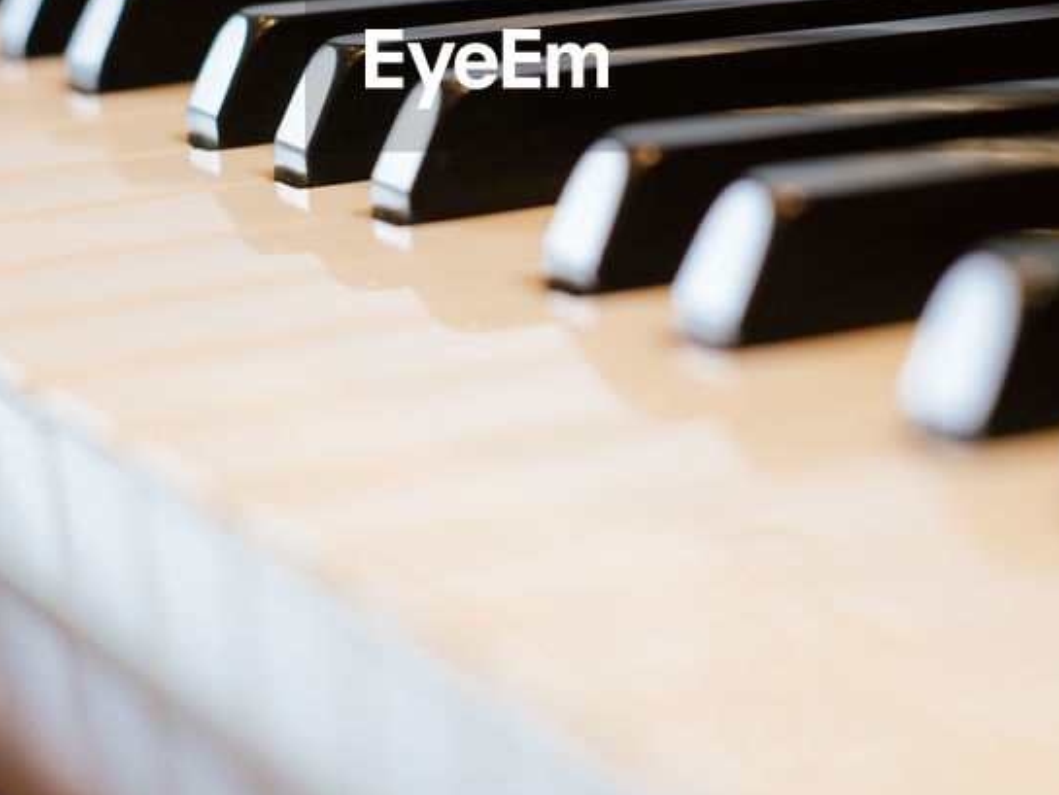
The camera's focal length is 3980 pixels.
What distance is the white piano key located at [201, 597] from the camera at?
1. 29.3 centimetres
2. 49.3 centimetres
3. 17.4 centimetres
1
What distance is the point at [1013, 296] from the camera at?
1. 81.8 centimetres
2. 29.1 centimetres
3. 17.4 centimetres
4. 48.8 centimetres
2
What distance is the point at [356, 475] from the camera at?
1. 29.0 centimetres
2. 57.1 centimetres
1
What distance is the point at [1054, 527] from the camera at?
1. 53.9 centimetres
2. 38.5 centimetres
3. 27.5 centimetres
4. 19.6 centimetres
3
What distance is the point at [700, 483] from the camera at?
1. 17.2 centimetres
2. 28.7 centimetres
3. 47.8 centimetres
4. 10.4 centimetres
2
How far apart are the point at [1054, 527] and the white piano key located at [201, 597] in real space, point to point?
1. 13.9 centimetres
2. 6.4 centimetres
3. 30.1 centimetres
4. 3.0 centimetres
2
